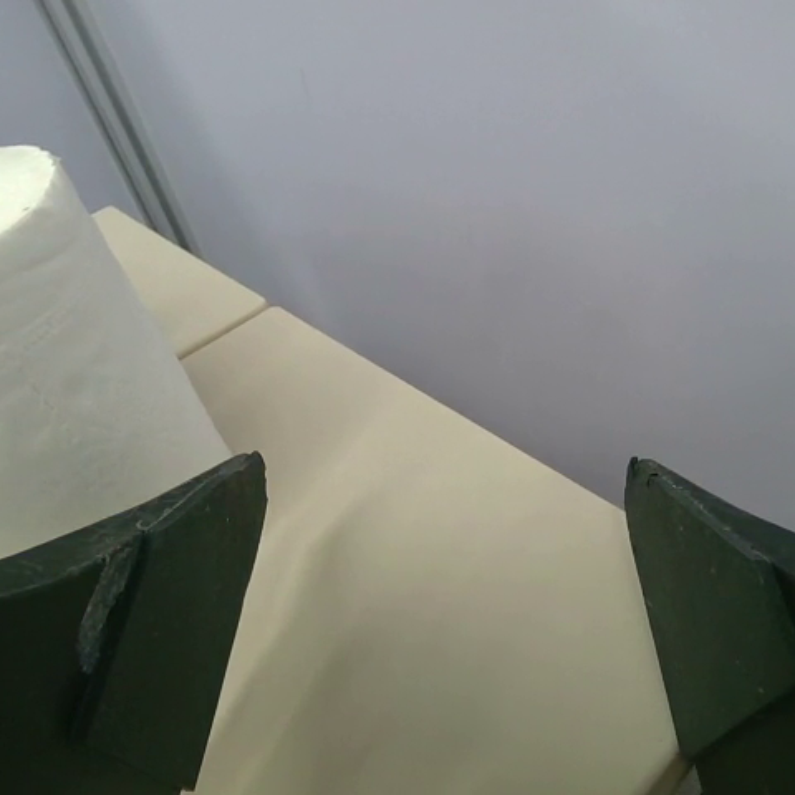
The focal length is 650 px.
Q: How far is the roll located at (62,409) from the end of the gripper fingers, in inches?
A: Close to 3.4 in.
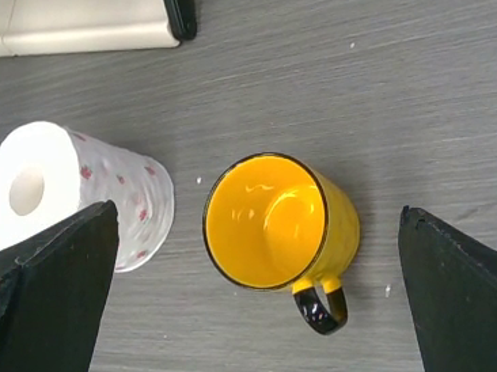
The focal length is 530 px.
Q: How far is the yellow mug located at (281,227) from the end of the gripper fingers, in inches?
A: Close to 10.3 in.
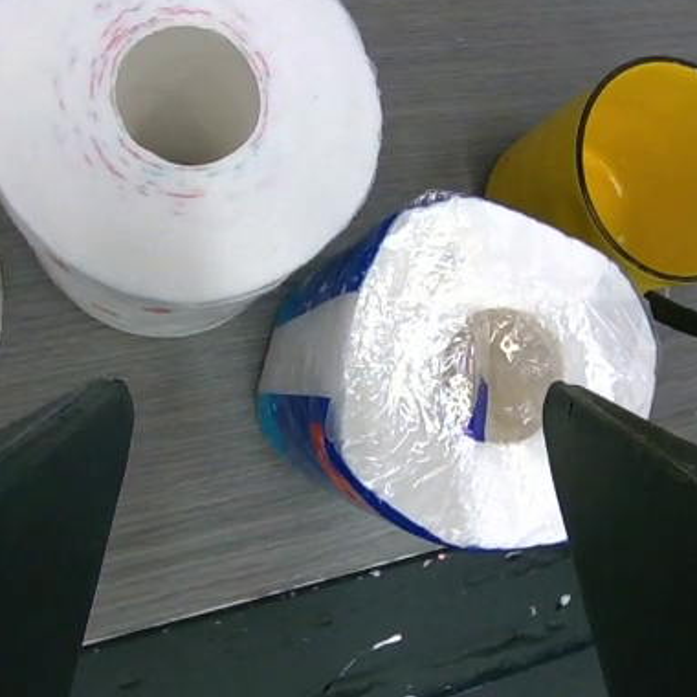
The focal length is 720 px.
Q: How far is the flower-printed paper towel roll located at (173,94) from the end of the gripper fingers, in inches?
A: Close to 3.9 in.
